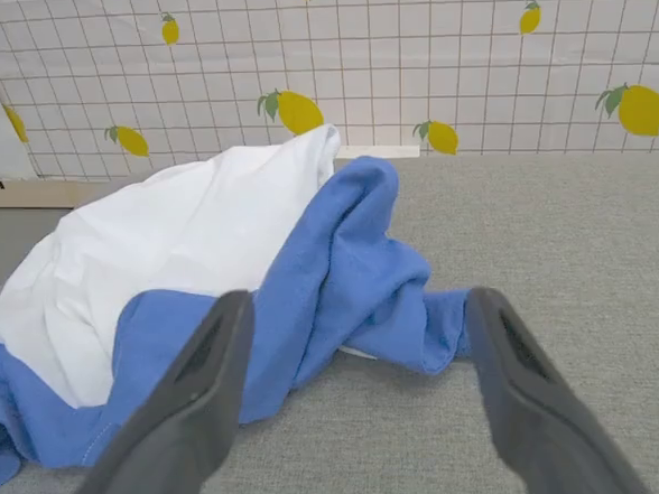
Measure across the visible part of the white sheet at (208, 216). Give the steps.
Actual size ≈ 22.3 cm
Opposite edges: (17, 359), (330, 126)
Size in the image = √((330 − 17)² + (359 − 126)²) = 390 px
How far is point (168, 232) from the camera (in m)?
0.36
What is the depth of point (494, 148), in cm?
98.9
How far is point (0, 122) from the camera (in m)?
1.06
